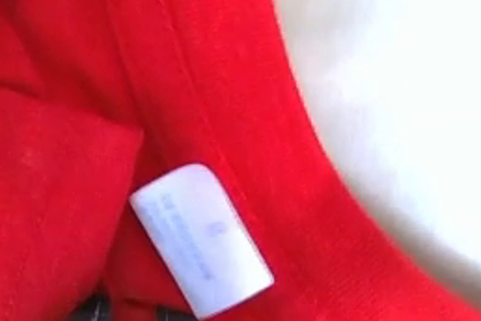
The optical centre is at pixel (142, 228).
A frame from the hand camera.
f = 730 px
Question: Write the position of the white label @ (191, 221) relative to the camera as x, y, z, in cm, using the axes x right, y down, z forward.
Answer: 0.8, -0.1, 12.8

